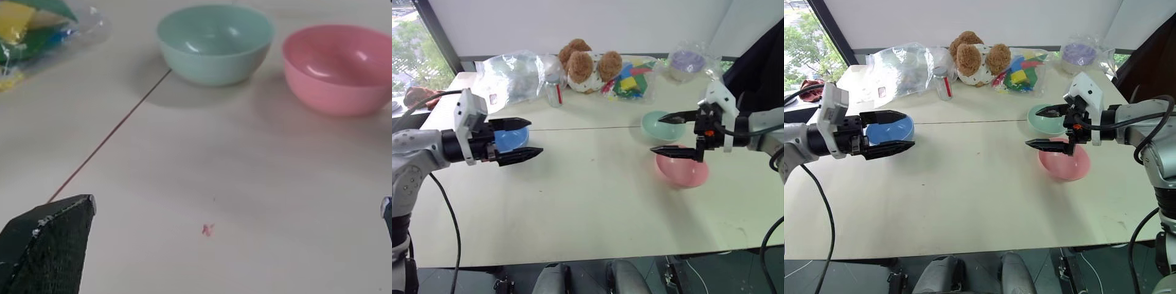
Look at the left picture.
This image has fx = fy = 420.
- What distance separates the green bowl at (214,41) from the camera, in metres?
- 0.467m
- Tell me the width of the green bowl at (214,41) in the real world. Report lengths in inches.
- 4.2in
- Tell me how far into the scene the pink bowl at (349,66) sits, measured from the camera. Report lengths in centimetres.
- 43.6cm
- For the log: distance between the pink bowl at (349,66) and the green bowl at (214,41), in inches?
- 5.8in
